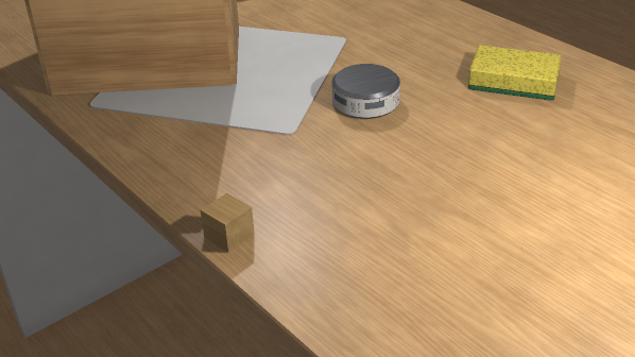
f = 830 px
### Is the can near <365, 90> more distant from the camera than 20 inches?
Yes.

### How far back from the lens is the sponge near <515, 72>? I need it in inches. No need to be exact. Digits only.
41

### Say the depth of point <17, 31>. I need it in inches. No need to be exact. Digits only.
49

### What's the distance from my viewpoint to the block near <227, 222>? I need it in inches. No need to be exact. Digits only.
32

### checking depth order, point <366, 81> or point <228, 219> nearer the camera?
point <228, 219>

